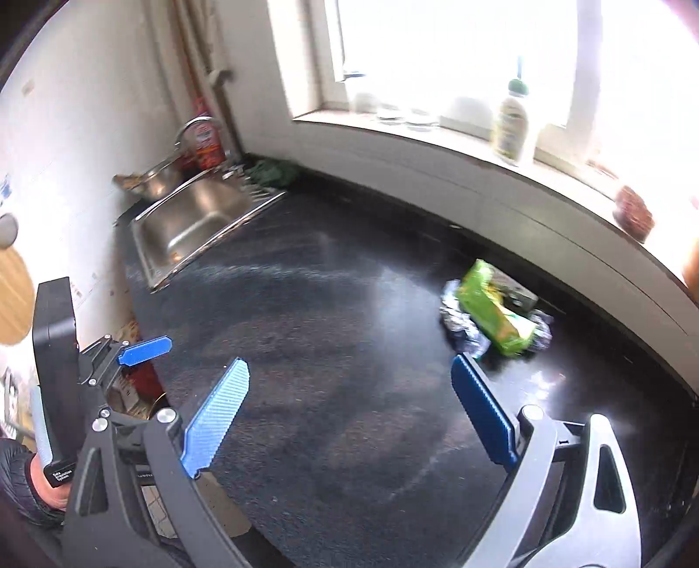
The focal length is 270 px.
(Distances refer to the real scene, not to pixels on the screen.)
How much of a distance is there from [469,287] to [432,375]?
127 millimetres

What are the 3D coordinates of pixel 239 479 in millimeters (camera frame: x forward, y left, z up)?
(245, 138, -237)

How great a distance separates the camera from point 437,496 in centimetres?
21.9

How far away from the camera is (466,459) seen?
9.52 inches

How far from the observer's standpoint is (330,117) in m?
0.50

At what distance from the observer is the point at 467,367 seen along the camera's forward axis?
0.10 meters

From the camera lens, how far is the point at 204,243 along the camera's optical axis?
525 millimetres

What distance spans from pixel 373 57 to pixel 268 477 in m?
0.68

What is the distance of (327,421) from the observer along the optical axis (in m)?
0.29

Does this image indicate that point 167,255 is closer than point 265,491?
No

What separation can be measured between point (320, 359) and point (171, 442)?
29.5 centimetres

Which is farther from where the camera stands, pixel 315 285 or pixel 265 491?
pixel 315 285

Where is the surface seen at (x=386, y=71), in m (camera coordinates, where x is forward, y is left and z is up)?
(0.378, -0.065, 0.401)

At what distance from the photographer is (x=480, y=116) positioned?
343 millimetres

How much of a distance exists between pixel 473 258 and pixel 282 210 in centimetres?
41.7

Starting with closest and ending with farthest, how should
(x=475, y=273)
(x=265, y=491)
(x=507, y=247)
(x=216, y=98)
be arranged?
(x=265, y=491), (x=475, y=273), (x=507, y=247), (x=216, y=98)

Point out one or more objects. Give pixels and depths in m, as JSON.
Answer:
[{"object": "bottle", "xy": [510, 125], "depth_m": 0.270}]

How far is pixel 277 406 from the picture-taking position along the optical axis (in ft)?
1.01
